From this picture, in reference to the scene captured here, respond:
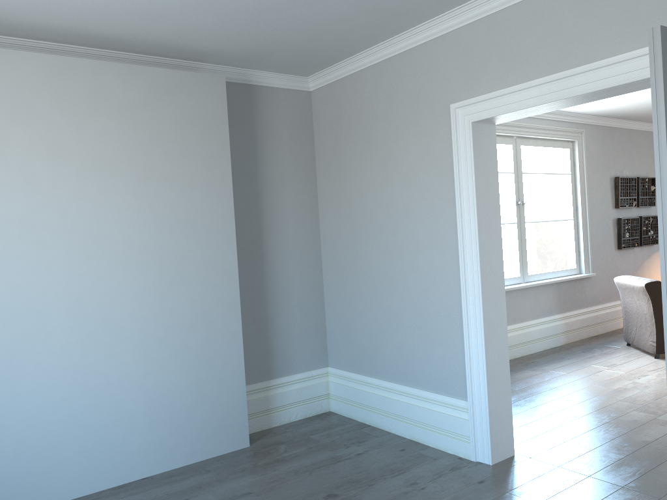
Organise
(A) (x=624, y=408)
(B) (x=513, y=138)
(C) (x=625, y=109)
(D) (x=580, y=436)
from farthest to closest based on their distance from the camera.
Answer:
(C) (x=625, y=109) → (B) (x=513, y=138) → (A) (x=624, y=408) → (D) (x=580, y=436)

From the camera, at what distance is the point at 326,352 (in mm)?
4817

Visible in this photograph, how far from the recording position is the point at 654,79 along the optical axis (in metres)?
1.92

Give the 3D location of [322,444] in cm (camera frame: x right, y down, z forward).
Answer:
(-7, 138, 402)

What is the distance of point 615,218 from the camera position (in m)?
7.61

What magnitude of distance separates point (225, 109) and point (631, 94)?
4458 millimetres

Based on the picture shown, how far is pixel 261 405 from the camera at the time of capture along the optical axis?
14.4 ft

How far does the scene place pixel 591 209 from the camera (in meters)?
7.27

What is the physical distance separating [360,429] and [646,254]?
5.80m

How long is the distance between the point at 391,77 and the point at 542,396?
2.87 m

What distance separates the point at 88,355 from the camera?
345 cm

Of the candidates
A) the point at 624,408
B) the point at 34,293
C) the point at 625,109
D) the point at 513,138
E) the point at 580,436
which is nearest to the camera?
the point at 34,293

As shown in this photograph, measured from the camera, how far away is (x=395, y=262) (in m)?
4.08

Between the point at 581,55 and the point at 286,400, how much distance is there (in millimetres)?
3157

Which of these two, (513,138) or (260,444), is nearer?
(260,444)

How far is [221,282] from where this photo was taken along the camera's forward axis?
3970mm

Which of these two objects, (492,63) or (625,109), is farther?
(625,109)

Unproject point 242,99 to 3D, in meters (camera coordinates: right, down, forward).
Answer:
(-0.69, -1.12, 4.41)

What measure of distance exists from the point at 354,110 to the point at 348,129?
154mm

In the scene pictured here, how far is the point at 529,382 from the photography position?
525 centimetres

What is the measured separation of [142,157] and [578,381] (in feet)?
13.6

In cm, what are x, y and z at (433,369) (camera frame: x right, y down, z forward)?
(67, 82, 385)

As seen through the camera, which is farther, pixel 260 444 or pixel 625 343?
pixel 625 343
